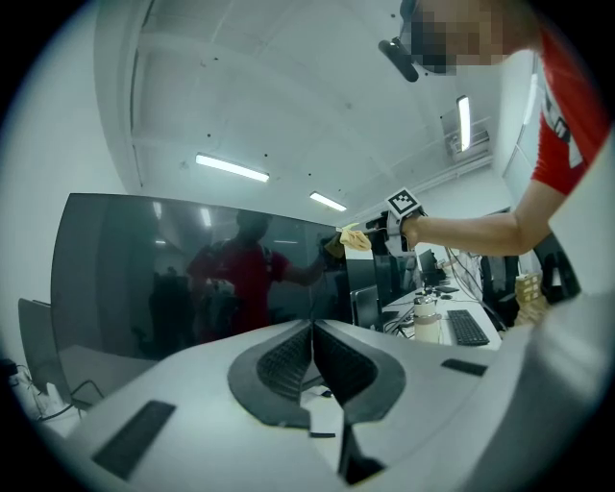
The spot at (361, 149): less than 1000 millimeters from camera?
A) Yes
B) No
B)
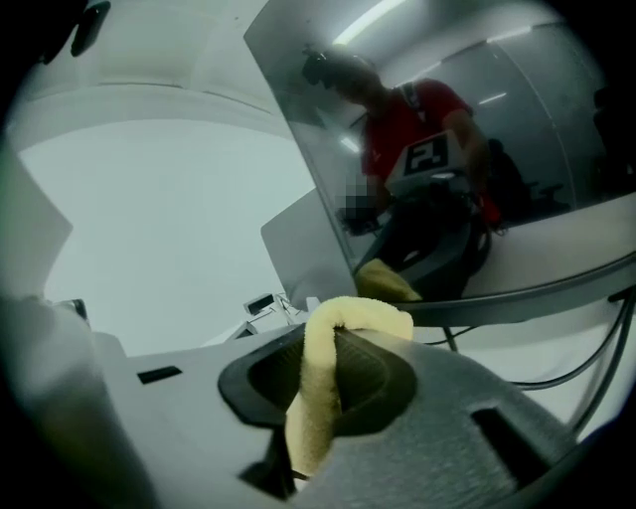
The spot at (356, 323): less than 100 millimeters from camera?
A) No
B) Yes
B)
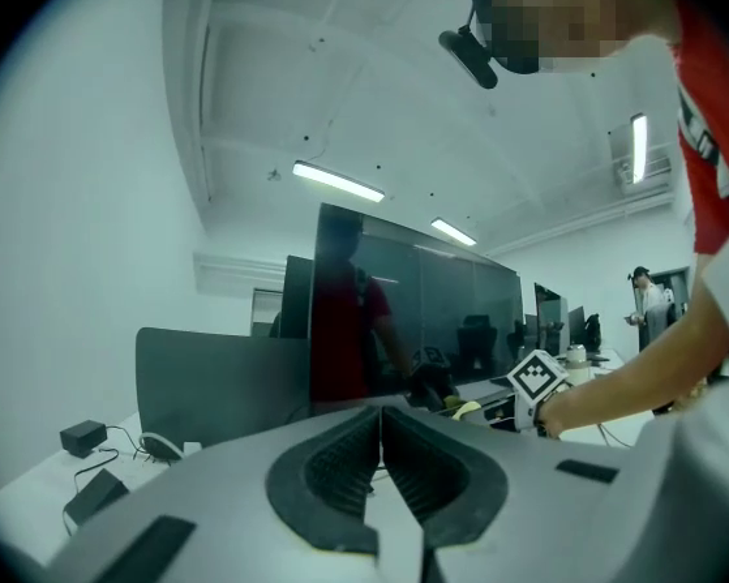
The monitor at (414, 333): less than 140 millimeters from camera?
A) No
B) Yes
A)
